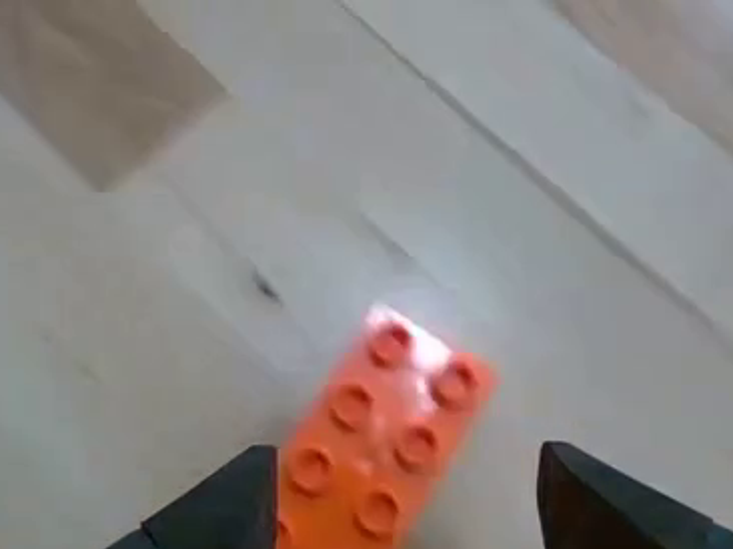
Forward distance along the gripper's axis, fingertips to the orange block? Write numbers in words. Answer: Three centimetres.
